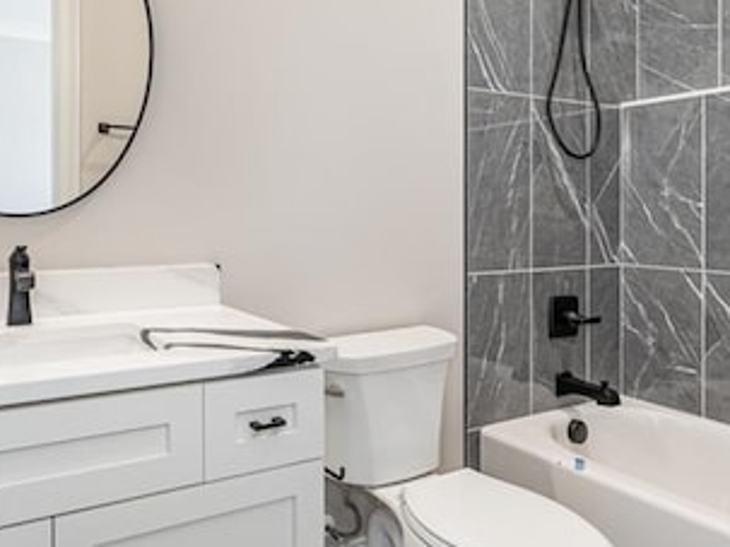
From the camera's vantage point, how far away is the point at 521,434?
2210 mm

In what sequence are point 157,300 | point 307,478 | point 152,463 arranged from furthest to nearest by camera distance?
point 157,300 > point 307,478 > point 152,463

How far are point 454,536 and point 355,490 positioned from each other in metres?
0.51

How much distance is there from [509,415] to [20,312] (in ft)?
5.13

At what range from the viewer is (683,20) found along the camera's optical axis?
7.85 ft

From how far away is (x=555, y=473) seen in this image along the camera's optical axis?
2049mm

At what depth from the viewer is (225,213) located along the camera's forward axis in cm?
167

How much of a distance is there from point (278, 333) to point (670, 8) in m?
1.92

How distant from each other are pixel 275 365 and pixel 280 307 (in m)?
0.61

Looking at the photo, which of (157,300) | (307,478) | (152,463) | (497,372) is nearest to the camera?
(152,463)

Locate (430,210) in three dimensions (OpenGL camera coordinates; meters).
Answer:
(0.18, 0.19, -2.07)

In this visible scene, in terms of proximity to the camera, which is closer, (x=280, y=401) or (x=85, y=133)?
(x=280, y=401)

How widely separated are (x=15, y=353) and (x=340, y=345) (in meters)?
0.79

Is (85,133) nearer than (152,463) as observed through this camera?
No

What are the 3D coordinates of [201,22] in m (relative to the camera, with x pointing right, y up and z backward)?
(-0.40, 0.62, -1.59)

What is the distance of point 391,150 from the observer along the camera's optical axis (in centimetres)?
197

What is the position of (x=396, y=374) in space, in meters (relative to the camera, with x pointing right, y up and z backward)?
(0.07, -0.25, -1.74)

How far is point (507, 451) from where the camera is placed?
2167 millimetres

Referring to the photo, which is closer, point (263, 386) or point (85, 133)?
point (263, 386)

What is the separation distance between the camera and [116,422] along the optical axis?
40.2 inches

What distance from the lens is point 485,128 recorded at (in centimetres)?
217

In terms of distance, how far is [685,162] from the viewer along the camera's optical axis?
7.89 ft

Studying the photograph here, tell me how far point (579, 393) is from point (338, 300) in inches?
39.5
